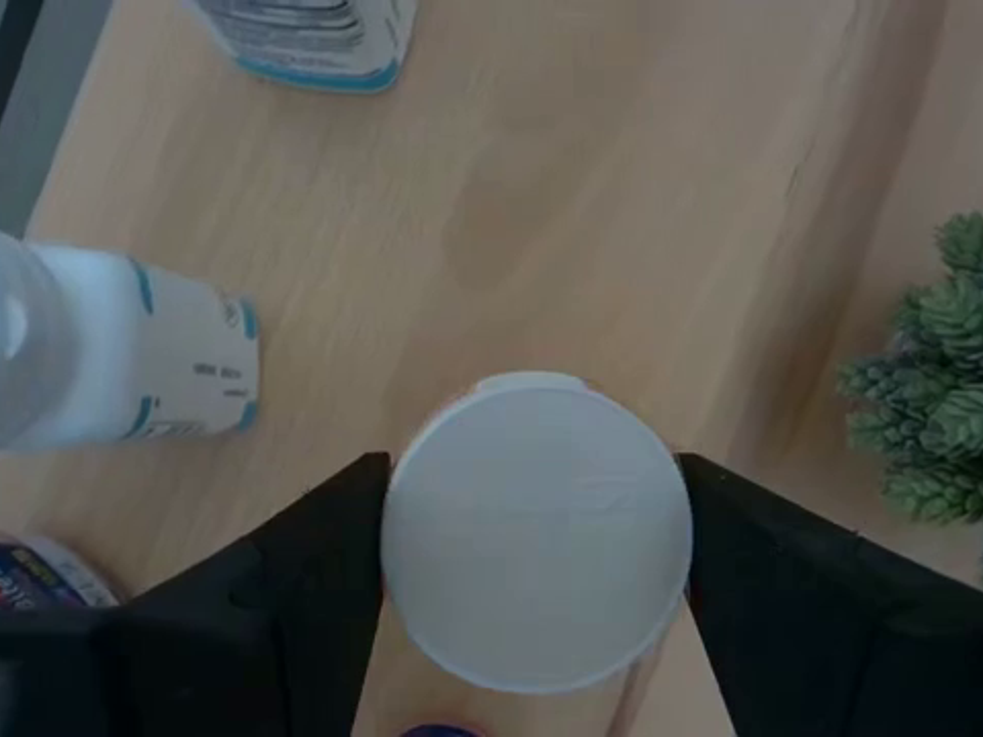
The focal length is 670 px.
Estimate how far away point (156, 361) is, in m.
0.125
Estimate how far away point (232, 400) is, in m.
0.159
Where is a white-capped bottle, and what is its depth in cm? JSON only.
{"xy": [7, 344], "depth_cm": 9.7}
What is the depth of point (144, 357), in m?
0.121
